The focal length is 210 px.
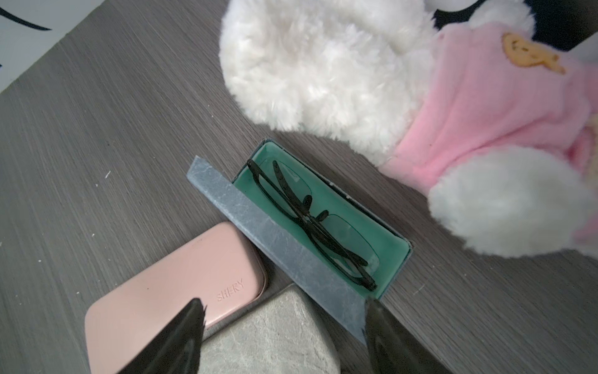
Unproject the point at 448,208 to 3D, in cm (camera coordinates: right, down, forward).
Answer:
(8.0, 0.9, 10.5)

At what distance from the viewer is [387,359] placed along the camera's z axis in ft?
0.248

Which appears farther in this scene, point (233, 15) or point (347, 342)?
point (347, 342)

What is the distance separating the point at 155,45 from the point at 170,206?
224 millimetres

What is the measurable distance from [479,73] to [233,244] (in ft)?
0.622

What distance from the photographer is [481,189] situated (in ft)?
0.315

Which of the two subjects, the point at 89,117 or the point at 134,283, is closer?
the point at 134,283

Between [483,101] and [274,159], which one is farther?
[274,159]

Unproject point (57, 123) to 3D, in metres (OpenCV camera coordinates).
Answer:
(-0.334, -0.087, 0.301)

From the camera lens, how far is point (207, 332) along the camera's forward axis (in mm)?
187

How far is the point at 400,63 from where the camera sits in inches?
4.36

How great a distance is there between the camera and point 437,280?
17.4cm

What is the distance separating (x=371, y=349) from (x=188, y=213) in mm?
206

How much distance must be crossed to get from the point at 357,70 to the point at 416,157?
0.176 ft

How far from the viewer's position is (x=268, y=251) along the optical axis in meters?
0.125

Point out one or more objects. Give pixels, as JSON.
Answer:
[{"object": "glasses case", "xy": [385, 241]}]

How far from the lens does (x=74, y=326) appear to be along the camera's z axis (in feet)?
0.741

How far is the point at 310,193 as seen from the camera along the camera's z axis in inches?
7.65
